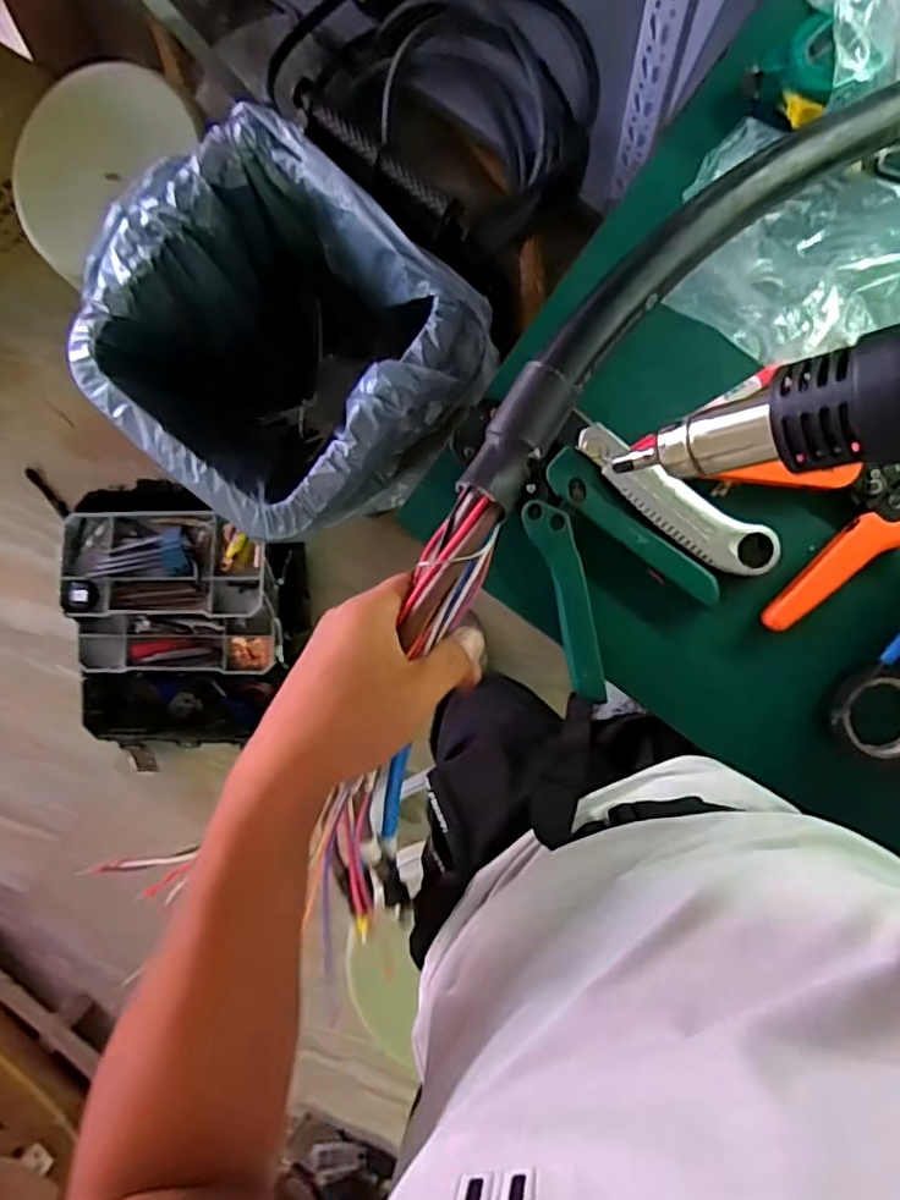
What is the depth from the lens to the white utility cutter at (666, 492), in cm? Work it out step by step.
Edges: (576, 447), (773, 568)
True size across the view ≈ 15.4 cm
Apparent size = √((773 - 576)² + (568 - 447)²) = 231 px
Focal length ≈ 690 px
Distance = focal length × true size / apparent size = 690 × 15.4 / 231 = 46.0 cm
